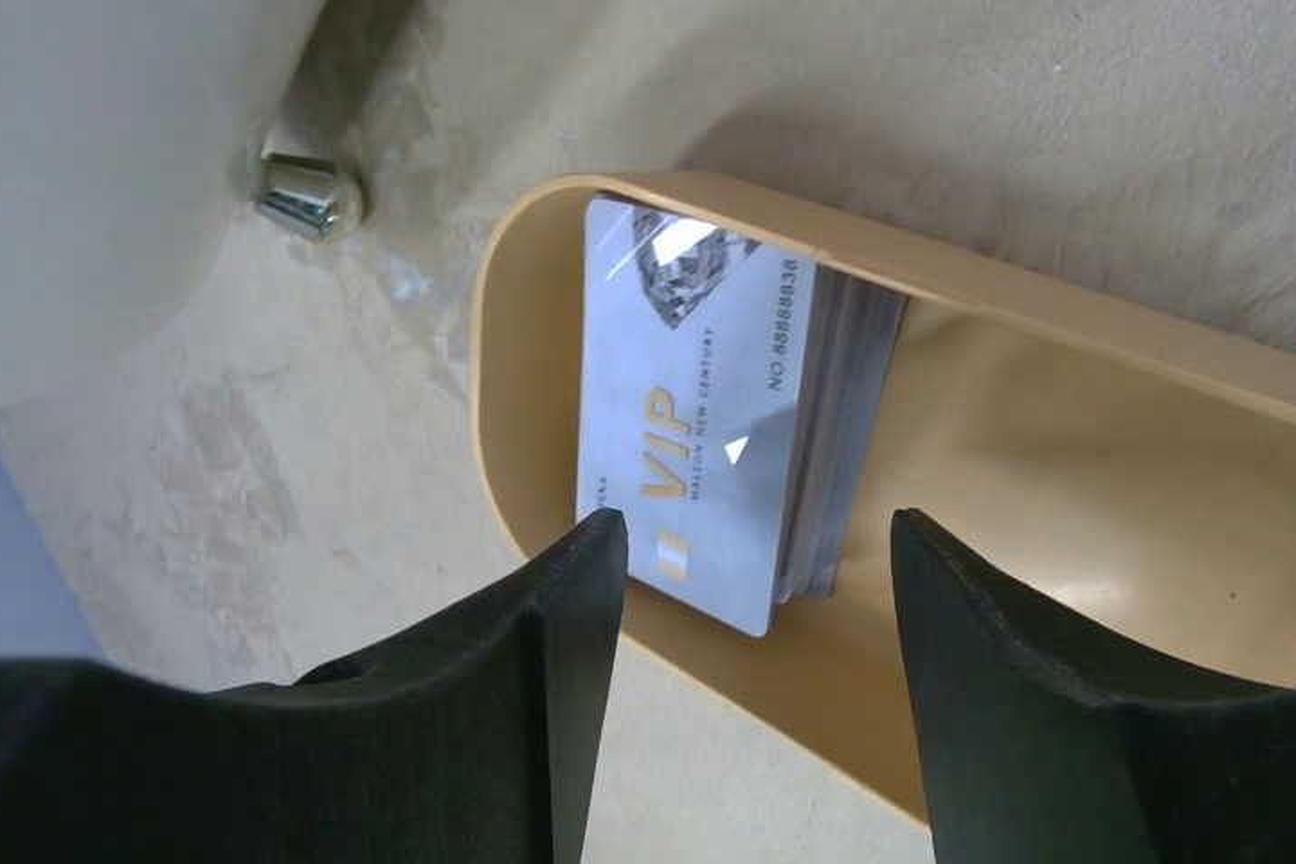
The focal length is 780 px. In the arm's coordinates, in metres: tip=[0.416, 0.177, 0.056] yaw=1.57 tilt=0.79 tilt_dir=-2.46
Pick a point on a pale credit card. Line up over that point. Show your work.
Pale credit card: pixel (701, 292)
Spot straight below the gripper: (786, 506)
Offset right in the picture: about -0.017 m
Offset up in the picture: about 0.042 m
Picture right, in the arm's axes = (cos(yaw), sin(yaw)) = (cos(1.57), sin(1.57)) = (0.001, 1.000)
Picture up, in the arm's axes = (-sin(yaw), cos(yaw)) = (-1.000, 0.001)
Move = offset right * picture right + offset up * picture up = -0.017 * (0.001, 1.000) + 0.042 * (-1.000, 0.001) = (-0.042, -0.017) m
New position = tip + move = (0.416, 0.177) + (-0.042, -0.017) = (0.374, 0.160) m
Length of the move = sqrt((-0.042)^2 + (-0.017)^2) = 0.045 m
Lined up before moving (within 0.02 m)? 0.045 >= 0.02, so no
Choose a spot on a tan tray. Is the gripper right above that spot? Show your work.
Tan tray: pixel (1161, 467)
Spot straight below the gripper: (786, 506)
Offset right in the picture: about 0.064 m
Offset up in the picture: about 0.011 m
Picture right, in the arm's axes = (cos(yaw), sin(yaw)) = (cos(1.57), sin(1.57)) = (0.001, 1.000)
Picture up, in the arm's axes = (-sin(yaw), cos(yaw)) = (-1.000, 0.001)
Move = offset right * picture right + offset up * picture up = 0.064 * (0.001, 1.000) + 0.011 * (-1.000, 0.001) = (-0.011, 0.064) m
New position = tip + move = (0.416, 0.177) + (-0.011, 0.064) = (0.405, 0.241) m
Length of the move = sqrt((-0.011)^2 + 0.064^2) = 0.065 m
Lined up (within 0.02 m)? 0.065 >= 0.02, so no
